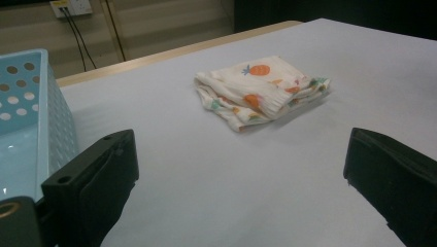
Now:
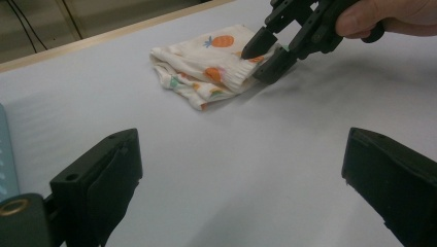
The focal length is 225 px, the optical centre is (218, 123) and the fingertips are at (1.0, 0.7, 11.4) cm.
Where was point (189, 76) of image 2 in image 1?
[229, 100]
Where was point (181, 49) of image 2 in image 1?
[222, 75]
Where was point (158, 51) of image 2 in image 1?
[202, 76]
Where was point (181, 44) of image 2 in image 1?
[222, 71]
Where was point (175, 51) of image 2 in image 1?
[217, 77]
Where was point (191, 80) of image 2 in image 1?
[231, 104]
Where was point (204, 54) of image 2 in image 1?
[243, 80]
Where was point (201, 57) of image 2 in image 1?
[240, 83]
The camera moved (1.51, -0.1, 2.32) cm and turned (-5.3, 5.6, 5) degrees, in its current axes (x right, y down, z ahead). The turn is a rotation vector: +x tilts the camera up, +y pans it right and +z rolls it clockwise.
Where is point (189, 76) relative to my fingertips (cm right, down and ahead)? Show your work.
Match in image 1: (229, 100)
Lens distortion: small
Without the rotation = (229, 100) rotated by (5.3, -5.6, -5) degrees = (204, 79)
Parallax in x = 204 - 189 = 15 px
Pixels from centre = 204 - 218 = -14 px
Depth = (focal length · move right - pixels from centre · move ahead) / parallax = (225 · 1.51 - (-14) · 2.32) / 15 = (339.75 - (-32.48)) / 15 = 372.23 / 15 = 24.8 cm
Right of the camera = (x - centre x) · depth / focal length = (189 - 218) · 24.8 / 225 = -3.2 cm
Down from the camera = (y - centre y) · depth / focal length = (76 - 123) · 24.8 / 225 = -5.2 cm
Offset = (right, down, depth) - fingertips = (-3.2, -5.2, 24.8) - (1.0, 0.7, 11.4) = (-4.2, -5.9, 13.4) cm
If I closed now, would that point be between the fingertips? no
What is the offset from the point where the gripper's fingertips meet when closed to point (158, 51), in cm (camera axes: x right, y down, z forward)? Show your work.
Match in image 1: (202, 76)
Lens distortion: small
Without the rotation = (202, 76) rotated by (5.3, -5.6, -5) degrees = (174, 56)
Parallax in x = 174 - 158 = 16 px
Pixels from centre = 174 - 218 = -44 px
Depth = (focal length · move right - pixels from centre · move ahead) / parallax = (225 · 1.51 - (-44) · 2.32) / 16 = (339.75 - (-102.08)) / 16 = 441.83 / 16 = 27.6 cm
Right of the camera ≈ -7.5 cm
Down from the camera ≈ -8.9 cm
Offset = (right, down, depth) - fingertips = (-7.5, -8.9, 27.6) - (1.0, 0.7, 11.4) = (-8.5, -9.6, 16.2) cm
If I closed now, would that point be between the fingertips? no
